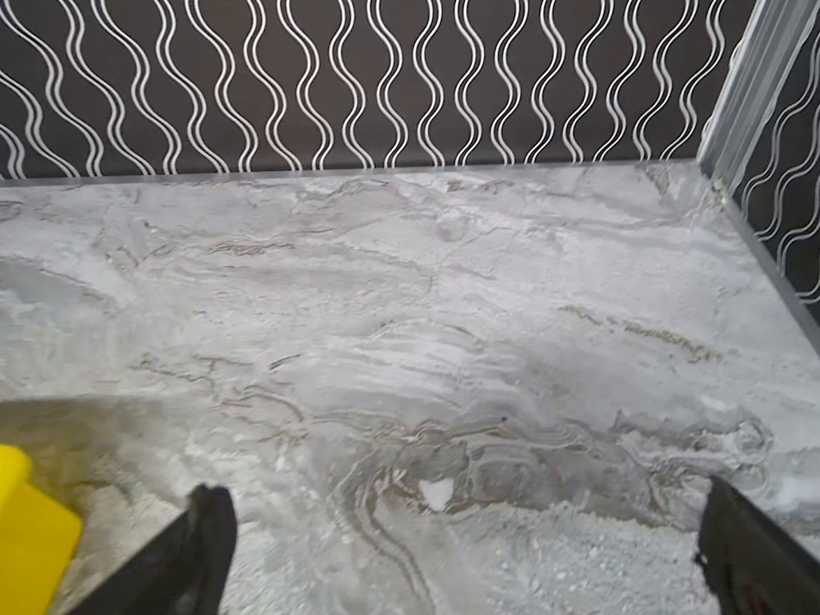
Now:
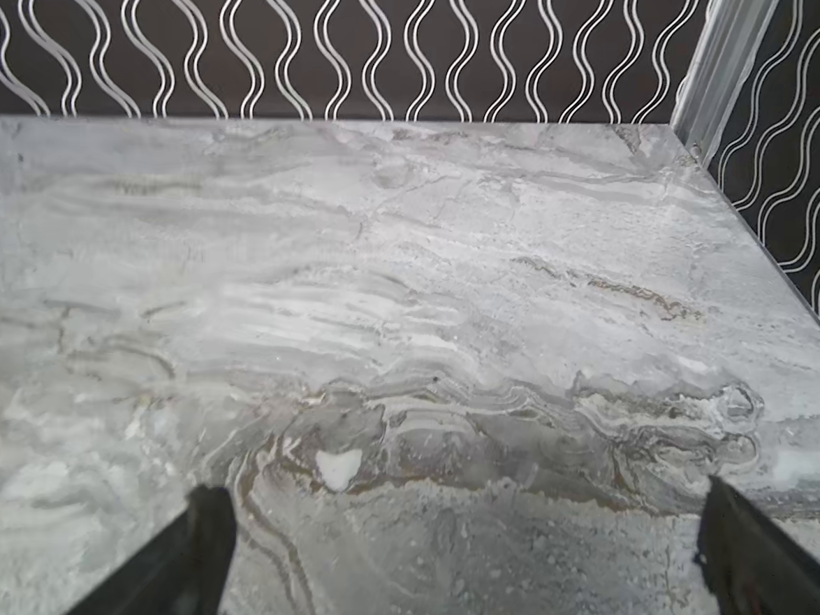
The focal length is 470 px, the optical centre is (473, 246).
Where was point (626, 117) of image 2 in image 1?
[655, 153]
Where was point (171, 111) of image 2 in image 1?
[254, 166]
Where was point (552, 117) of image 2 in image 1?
[587, 156]
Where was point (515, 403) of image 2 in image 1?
[569, 439]
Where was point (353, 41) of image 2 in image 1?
[410, 103]
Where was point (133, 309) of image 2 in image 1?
[262, 362]
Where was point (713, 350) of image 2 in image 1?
[731, 390]
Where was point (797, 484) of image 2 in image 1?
[798, 506]
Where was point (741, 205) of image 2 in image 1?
[763, 236]
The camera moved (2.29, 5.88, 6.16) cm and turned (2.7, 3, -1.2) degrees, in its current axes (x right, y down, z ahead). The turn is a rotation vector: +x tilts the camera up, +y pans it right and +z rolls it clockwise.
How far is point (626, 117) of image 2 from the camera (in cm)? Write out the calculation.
Same point in image 1: (655, 153)
Lens distortion: small, but non-square pixels can throw off triangulation
Depth by eye ≈ 51.7 cm
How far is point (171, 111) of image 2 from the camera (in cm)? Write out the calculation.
Same point in image 1: (254, 166)
Lens distortion: small, but non-square pixels can throw off triangulation
Depth by eye ≈ 46.4 cm
